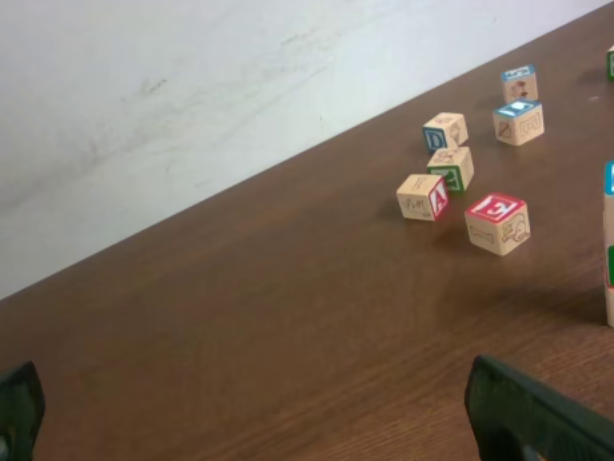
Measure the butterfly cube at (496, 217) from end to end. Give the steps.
Actual size ≈ 4.7 cm
Endpoints: (492, 193), (503, 255)
Size in the image = √((503 − 492)² + (255 − 193)²) = 63 px
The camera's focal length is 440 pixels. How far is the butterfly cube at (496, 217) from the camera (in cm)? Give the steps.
Distance from the camera = focal length × actual size ÷ size in the image = 440 × 4.7 ÷ 63 = 32.8 cm
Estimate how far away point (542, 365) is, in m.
0.242
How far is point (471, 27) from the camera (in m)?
0.579
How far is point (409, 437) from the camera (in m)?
0.242
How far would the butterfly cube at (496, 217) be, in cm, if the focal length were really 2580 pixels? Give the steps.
Distance from the camera = focal length × actual size ÷ size in the image = 2580 × 4.7 ÷ 63 = 192.5 cm
